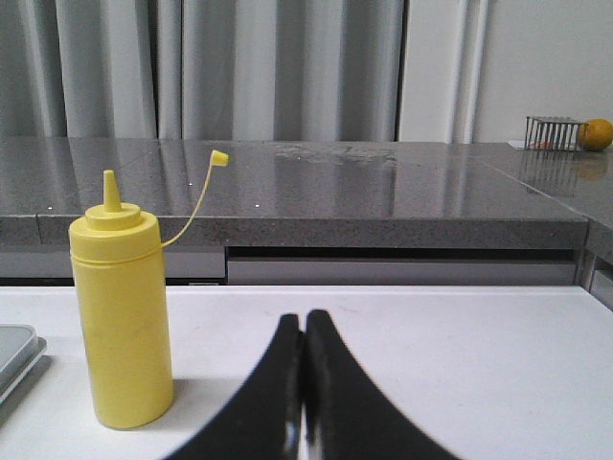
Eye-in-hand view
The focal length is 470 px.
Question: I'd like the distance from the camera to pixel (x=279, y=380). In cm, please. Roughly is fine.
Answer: 8 centimeters, roughly.

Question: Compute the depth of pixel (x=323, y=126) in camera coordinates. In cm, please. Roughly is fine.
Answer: That's 120 centimeters.

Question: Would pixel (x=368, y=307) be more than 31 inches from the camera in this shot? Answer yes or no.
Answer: No.

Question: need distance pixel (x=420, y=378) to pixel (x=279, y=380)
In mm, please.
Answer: 391 millimeters or so.

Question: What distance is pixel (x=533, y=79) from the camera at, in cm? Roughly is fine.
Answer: Somewhere near 112 centimeters.

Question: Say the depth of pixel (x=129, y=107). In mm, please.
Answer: About 1153 millimeters.

